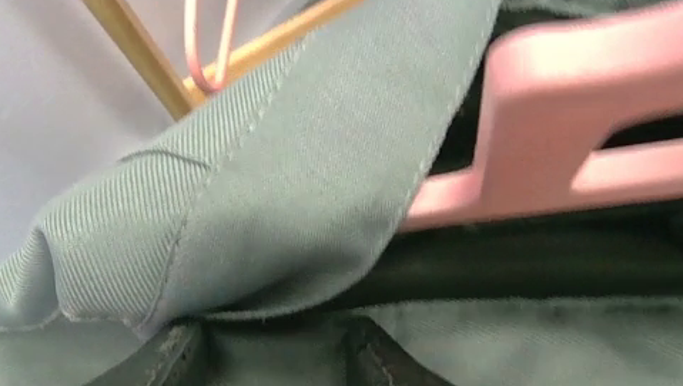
(1) How far back from the surface at (x=370, y=193) is the surface at (x=581, y=3) along the optical axis? [cm]
Solution: 4.7 cm
(2) Estimate depth: the surface at (x=518, y=14). [cm]
Solution: 16.2 cm
(3) What's the as-the-crow-flies distance from the surface at (x=549, y=316) to the surface at (x=518, y=14)? [cm]
Solution: 7.5 cm
